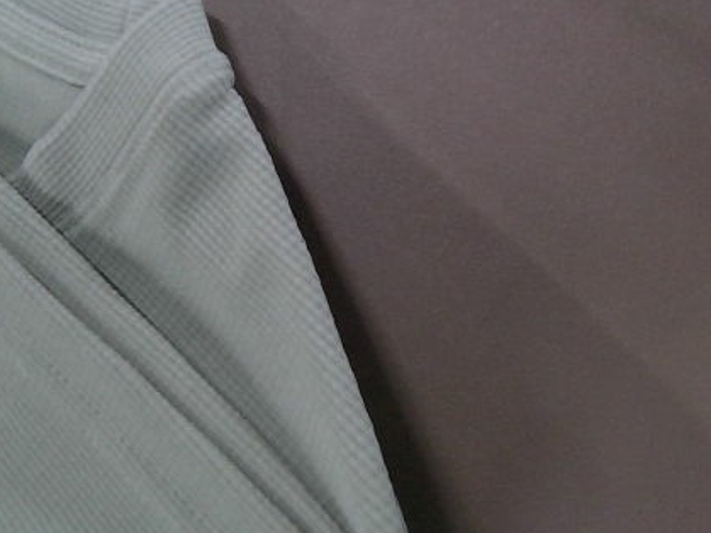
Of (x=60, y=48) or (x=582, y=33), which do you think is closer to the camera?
(x=582, y=33)

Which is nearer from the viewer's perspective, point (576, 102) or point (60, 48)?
point (576, 102)

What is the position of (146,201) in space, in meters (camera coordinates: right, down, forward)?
(-0.050, -0.016, 0.186)

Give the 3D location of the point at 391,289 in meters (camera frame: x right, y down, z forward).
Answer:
(0.008, 0.005, 0.184)

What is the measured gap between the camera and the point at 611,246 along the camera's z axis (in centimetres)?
17.3

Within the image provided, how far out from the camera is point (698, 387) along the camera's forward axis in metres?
0.172

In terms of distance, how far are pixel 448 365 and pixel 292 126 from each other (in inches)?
2.64

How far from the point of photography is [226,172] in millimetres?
178

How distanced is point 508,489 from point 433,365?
0.033 meters

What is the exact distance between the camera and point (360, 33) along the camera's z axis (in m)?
0.180

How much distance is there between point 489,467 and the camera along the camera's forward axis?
183 millimetres

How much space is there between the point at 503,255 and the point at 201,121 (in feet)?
0.248

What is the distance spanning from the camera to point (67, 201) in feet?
0.640

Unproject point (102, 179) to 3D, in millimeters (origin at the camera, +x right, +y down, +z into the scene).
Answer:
(-62, -22, 191)

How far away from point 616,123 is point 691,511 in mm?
87

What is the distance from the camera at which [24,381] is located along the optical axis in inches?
7.50

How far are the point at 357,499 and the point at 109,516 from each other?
0.063 metres

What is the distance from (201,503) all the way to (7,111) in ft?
0.360

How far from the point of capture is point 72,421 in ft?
0.608

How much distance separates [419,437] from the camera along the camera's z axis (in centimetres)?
18.5
